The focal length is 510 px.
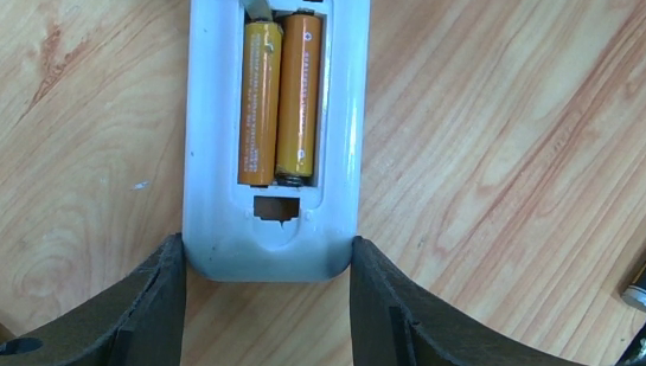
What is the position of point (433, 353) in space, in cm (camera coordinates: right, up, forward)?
(1.5, -2.4, 7.4)

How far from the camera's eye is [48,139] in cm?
14.2

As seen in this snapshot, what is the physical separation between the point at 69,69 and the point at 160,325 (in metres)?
0.086

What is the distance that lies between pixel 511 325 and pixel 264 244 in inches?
3.54

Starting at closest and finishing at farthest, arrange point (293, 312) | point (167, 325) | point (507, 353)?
point (507, 353)
point (167, 325)
point (293, 312)

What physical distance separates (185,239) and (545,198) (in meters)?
0.117

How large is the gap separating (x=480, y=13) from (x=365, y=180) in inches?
2.60

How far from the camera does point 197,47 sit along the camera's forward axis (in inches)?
5.20

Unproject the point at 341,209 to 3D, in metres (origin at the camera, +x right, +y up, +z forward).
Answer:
(0.005, -0.007, 0.140)

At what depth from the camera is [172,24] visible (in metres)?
0.149

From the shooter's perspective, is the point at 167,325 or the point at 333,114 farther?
the point at 333,114

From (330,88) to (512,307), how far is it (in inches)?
3.75

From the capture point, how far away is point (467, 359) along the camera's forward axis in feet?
0.232

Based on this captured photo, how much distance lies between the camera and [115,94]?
14.6cm

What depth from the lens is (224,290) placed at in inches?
6.01

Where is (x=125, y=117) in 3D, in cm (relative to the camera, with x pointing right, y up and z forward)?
(-5.8, 1.9, 14.7)

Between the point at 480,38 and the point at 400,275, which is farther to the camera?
the point at 480,38

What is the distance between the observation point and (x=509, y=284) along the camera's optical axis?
17.2cm

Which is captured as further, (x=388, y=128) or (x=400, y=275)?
(x=388, y=128)

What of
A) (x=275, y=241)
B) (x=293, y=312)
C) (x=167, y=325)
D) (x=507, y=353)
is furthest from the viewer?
(x=293, y=312)

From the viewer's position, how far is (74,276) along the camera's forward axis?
0.471 feet

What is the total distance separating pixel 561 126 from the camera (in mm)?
176
